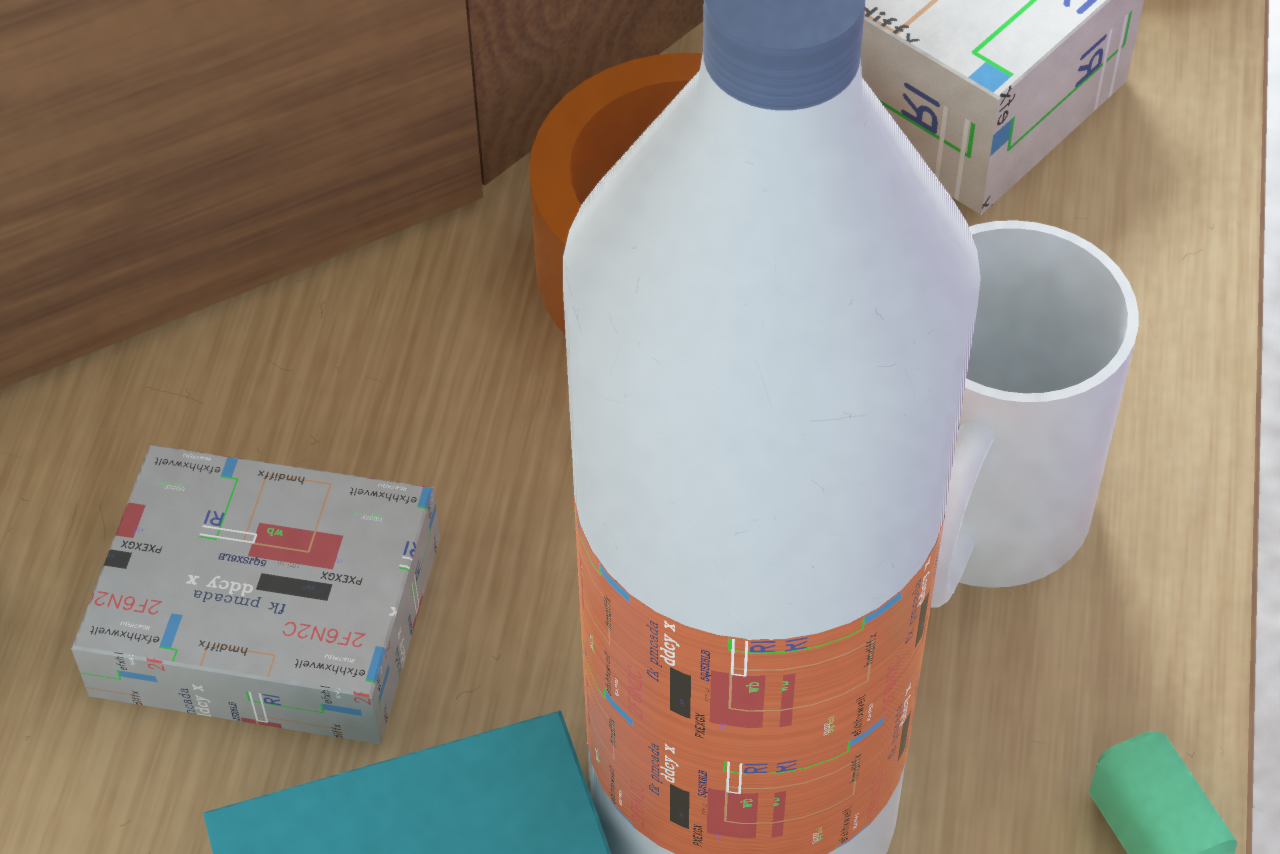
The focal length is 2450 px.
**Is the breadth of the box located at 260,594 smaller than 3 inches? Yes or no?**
No

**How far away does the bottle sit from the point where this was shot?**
~19.4 inches

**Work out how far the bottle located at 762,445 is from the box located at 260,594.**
~10.3 inches

